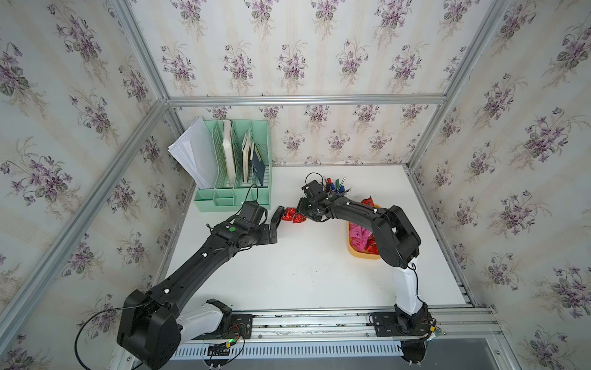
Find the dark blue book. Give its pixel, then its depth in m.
(258, 164), 1.115 m
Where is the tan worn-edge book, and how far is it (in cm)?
(245, 149), 100.0 cm
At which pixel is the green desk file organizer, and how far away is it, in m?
(242, 151), 0.999 m
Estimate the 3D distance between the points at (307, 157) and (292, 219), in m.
0.408
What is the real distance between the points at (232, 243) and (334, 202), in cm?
33.3
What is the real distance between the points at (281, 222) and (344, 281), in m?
0.352
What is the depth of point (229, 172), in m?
1.056
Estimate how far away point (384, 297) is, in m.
0.812
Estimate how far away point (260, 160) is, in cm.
114.7
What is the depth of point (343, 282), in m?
0.844
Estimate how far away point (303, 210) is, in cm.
88.9
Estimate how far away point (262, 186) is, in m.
1.133
